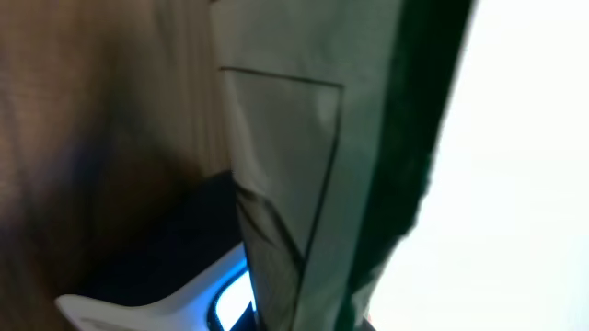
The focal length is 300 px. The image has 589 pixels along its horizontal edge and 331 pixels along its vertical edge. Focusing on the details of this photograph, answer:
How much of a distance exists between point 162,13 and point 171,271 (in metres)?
0.126

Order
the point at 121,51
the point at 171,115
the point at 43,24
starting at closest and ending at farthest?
the point at 43,24
the point at 121,51
the point at 171,115

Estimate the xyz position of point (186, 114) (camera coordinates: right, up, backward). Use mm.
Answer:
(-63, 30, -178)

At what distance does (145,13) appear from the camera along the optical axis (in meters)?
0.143

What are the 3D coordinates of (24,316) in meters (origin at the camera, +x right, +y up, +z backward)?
(-0.111, -0.063, -0.123)

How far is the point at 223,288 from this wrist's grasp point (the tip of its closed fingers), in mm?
44

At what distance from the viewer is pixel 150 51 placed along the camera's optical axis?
14.9 cm

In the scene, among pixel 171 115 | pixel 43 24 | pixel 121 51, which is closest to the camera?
pixel 43 24

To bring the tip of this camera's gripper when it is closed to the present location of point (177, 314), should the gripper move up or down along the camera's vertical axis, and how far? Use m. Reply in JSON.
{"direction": "down", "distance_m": 0.021}

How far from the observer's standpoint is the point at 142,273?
0.123 m

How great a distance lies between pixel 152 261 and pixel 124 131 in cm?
6.4

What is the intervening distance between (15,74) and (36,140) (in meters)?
0.024

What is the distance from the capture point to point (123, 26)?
0.444 feet

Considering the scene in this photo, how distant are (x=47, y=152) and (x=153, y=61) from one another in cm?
6.4

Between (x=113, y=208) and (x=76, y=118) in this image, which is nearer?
(x=76, y=118)

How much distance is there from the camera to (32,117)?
0.112 metres

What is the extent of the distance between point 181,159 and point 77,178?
0.059 meters

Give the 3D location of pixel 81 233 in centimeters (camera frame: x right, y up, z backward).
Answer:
(-9.7, -3.2, -13.7)

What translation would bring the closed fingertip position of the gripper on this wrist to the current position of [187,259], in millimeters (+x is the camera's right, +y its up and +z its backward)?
(-44, -6, -32)

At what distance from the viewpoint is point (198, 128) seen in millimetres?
189

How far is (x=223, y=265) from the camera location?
12.3cm

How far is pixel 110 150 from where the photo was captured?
0.141 m

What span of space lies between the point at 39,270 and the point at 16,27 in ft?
0.313

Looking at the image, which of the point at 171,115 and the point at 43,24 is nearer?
the point at 43,24

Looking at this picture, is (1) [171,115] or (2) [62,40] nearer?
(2) [62,40]

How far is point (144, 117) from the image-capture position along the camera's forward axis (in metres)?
0.154
